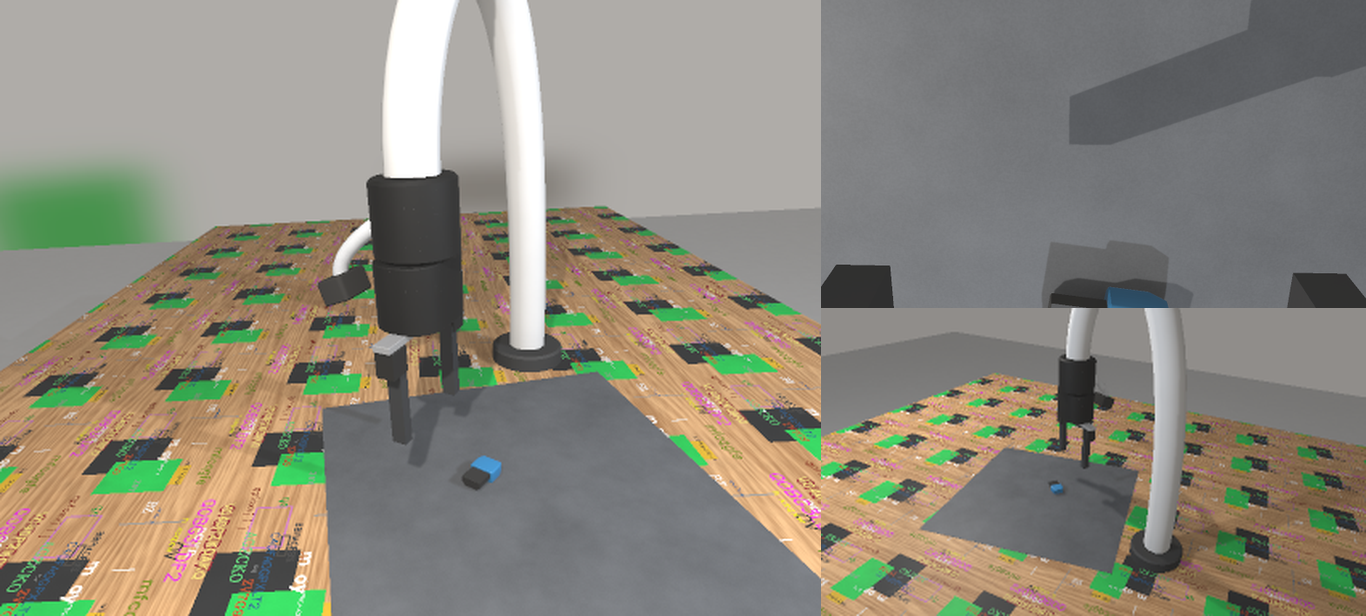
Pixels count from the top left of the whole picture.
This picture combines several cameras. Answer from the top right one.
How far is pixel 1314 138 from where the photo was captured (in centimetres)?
17.8

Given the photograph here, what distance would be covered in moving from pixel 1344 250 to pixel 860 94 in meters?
0.15

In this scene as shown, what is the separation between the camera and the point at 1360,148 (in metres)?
0.18

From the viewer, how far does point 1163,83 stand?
0.17m

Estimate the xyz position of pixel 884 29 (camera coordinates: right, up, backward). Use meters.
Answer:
(-0.056, 0.033, -0.160)

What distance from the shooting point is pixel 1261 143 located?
178mm

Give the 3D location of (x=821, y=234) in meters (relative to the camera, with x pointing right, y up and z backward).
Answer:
(-0.082, -0.025, -0.182)

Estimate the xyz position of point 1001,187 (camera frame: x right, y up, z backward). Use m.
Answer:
(-0.027, -0.010, -0.179)

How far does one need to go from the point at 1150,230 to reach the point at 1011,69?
0.07 metres

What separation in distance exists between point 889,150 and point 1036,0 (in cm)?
6.1

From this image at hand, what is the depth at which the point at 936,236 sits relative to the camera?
184 mm

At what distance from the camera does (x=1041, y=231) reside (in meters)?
0.18

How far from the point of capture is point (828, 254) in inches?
7.26

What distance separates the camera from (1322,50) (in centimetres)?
16.8

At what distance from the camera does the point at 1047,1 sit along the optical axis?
160mm
